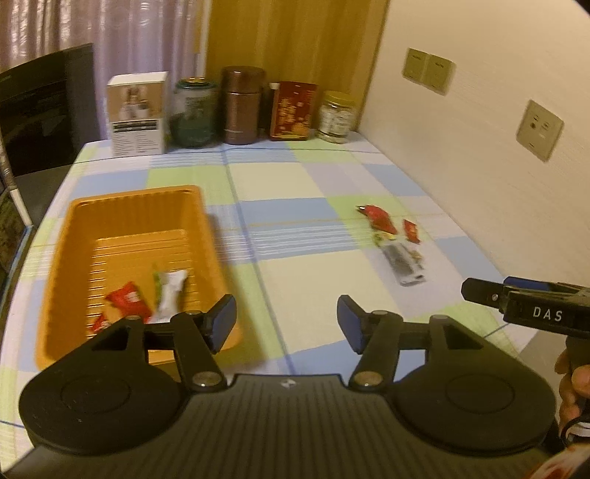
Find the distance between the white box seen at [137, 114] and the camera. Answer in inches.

Around 19.9 inches.

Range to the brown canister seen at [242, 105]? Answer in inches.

Around 24.2 inches.

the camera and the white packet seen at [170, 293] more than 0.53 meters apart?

No.

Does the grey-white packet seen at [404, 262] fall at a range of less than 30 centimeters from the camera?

No.

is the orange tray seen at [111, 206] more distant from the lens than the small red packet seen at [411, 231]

No.

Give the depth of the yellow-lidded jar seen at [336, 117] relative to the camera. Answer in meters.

Around 0.718 meters.

